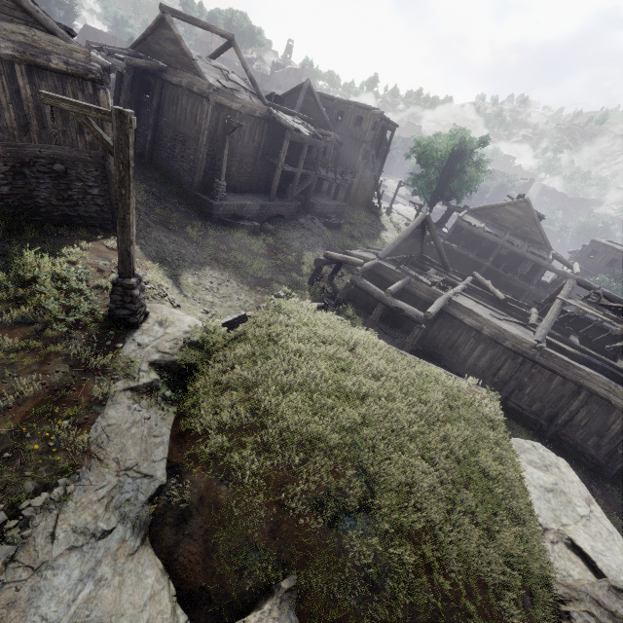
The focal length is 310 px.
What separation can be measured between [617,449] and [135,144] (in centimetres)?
3304

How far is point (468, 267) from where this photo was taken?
32562 mm

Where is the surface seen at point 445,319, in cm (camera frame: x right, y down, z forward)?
(724, 45, 1686)

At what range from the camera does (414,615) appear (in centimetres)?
504

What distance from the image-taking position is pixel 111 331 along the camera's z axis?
24.6 ft

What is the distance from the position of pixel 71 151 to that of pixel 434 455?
46.5ft

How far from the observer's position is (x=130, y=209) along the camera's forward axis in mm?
6758

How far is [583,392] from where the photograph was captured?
45.6 feet

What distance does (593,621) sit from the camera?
6234mm

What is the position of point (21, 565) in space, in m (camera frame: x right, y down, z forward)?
(-3.68, 3.22, 3.95)

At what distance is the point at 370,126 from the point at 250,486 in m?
35.0

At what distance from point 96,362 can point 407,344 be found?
43.7 feet

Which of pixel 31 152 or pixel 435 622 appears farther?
pixel 31 152

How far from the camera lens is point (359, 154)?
3294 centimetres

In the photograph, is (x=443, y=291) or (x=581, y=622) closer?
(x=581, y=622)

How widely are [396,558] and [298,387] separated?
350 centimetres

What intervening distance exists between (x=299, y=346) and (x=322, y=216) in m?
23.2

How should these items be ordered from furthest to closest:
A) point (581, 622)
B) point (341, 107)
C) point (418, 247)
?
point (341, 107), point (418, 247), point (581, 622)

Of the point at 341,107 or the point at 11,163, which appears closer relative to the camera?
the point at 11,163

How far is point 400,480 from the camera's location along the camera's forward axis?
20.4ft

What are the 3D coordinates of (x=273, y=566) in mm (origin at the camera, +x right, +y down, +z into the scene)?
(-615, 4070, 4980)

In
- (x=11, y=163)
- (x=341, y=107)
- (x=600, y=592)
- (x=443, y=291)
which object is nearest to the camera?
(x=600, y=592)

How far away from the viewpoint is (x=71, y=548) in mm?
4289
